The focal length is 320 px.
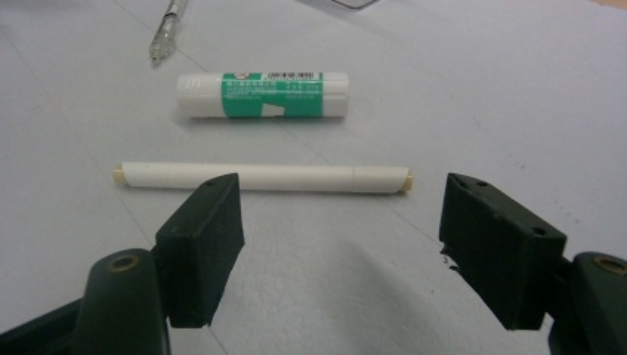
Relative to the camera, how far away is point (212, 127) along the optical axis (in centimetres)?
19.4

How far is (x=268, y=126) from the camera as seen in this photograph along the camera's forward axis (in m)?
0.19

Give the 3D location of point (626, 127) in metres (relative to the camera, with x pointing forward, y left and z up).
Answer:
(0.187, -0.184, 0.029)

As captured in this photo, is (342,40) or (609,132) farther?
(342,40)

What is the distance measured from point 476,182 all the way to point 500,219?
1.9 cm

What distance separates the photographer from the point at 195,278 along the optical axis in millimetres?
69

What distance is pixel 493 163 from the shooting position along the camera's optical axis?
17.3 cm

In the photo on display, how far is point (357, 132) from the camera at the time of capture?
189mm

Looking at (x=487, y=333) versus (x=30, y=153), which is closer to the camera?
(x=487, y=333)

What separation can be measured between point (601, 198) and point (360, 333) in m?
0.14

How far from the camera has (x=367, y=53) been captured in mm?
240

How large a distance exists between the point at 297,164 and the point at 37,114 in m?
0.17

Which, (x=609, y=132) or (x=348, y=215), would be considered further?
(x=609, y=132)

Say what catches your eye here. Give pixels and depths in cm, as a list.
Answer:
- marker (262, 178): 15.9 cm
- glue stick (262, 96): 18.1 cm

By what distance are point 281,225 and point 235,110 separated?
76 millimetres

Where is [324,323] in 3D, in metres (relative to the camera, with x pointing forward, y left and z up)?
(0.126, -0.005, -0.058)

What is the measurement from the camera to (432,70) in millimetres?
225

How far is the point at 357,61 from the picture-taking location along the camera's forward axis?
0.23 m
